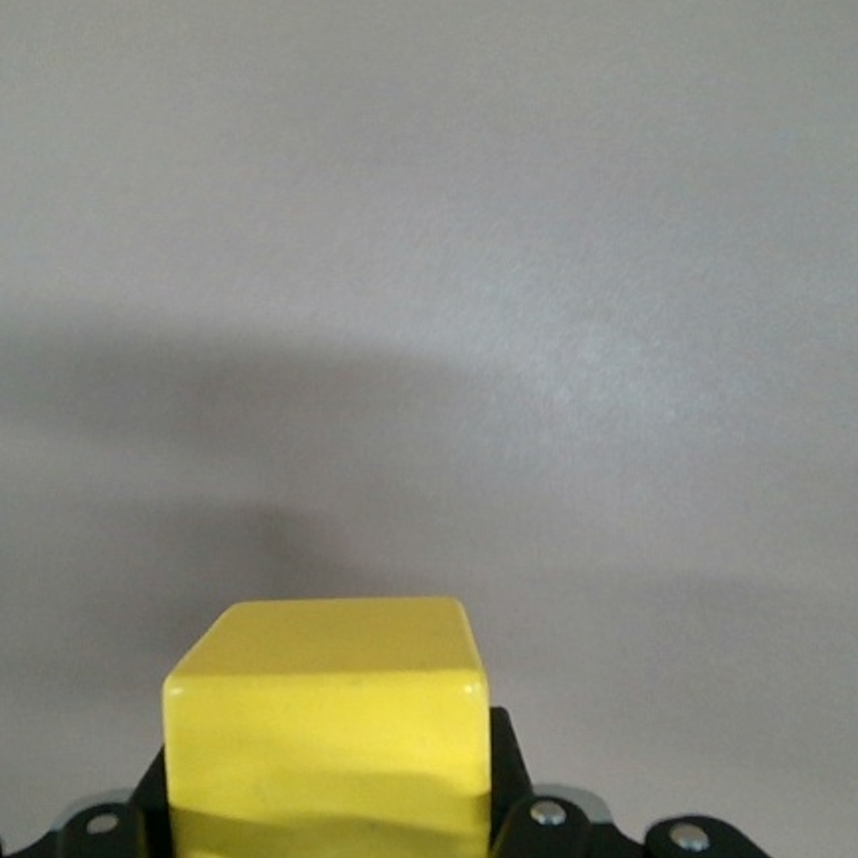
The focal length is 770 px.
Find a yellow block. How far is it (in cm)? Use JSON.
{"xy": [331, 748], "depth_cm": 11.7}
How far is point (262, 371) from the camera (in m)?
0.253
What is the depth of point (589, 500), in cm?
25.8
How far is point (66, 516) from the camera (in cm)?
25.8
